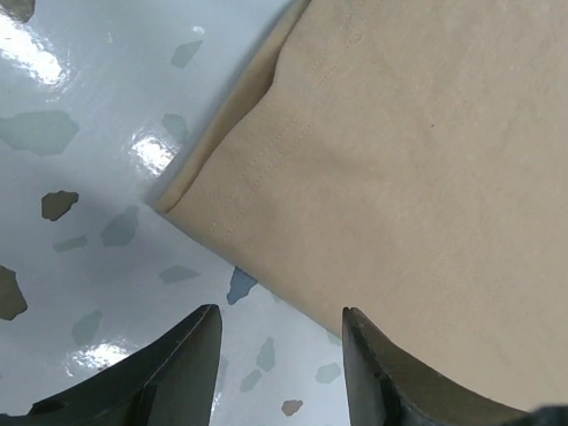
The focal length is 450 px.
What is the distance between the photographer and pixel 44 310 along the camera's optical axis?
0.504ft

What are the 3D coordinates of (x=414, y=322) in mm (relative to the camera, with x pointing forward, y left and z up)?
(233, -69, -59)

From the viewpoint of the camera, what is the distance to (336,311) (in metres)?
0.209

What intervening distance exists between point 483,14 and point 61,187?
20.9 cm

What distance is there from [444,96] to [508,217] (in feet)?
0.286

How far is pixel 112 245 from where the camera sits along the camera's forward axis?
16.1cm

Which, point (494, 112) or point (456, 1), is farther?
point (494, 112)

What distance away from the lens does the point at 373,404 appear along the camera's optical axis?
0.269 feet

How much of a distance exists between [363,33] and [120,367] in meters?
0.165

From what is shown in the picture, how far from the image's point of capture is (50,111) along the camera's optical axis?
0.148 meters

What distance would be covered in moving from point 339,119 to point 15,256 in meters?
0.133

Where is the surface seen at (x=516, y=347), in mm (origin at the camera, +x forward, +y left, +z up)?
(280, -152, -87)

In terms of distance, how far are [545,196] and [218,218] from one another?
0.688 ft

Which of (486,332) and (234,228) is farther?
(486,332)

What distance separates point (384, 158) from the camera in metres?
0.210

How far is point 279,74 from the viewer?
18.1cm

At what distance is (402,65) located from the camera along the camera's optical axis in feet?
0.680

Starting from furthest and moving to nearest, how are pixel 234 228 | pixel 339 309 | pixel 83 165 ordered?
pixel 339 309
pixel 234 228
pixel 83 165

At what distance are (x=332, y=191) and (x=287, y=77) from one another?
51 millimetres

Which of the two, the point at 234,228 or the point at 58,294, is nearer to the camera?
the point at 58,294

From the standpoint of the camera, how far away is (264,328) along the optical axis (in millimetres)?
193

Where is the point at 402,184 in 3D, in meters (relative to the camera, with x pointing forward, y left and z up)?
(0.217, -0.058, 0.014)

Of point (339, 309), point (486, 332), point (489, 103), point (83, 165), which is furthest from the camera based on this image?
point (486, 332)
